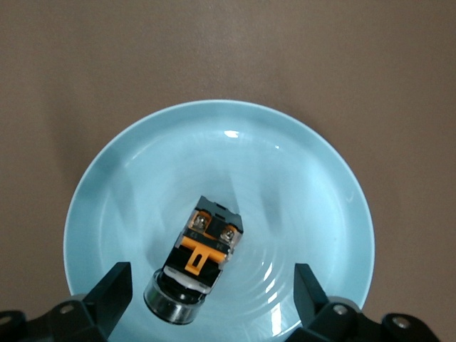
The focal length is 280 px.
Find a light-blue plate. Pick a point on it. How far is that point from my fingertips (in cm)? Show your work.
Where the fingertips would meet: pixel (212, 278), depth ≈ 16.4 cm
Light-blue plate: pixel (243, 154), depth ≈ 17.4 cm
Ahead = object depth - fingertip depth = 17.4 - 16.4 = 1.0 cm
Right of the fingertips ≈ 1.9 cm
Down from the fingertips ≈ -7.4 cm
Total distance = √(ahead² + right² + down²) = √(1.0² + 1.9² + (-7.4)²) = 7.7 cm
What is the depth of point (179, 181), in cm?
17.7
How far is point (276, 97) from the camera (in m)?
0.175
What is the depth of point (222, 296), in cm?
18.6
